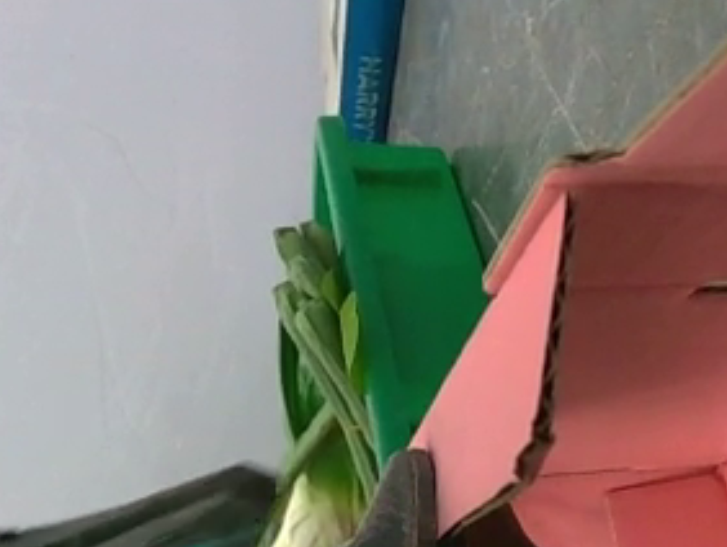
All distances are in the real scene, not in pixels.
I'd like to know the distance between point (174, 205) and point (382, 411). The straight-line distance between point (174, 205) and point (382, 411) is 541 millimeters.
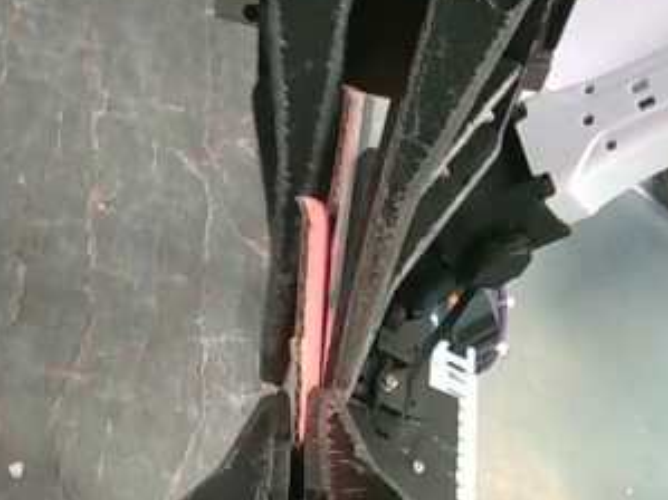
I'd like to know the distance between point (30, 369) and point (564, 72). The straight-line distance between point (30, 369) and point (564, 72) is 594 millimeters.
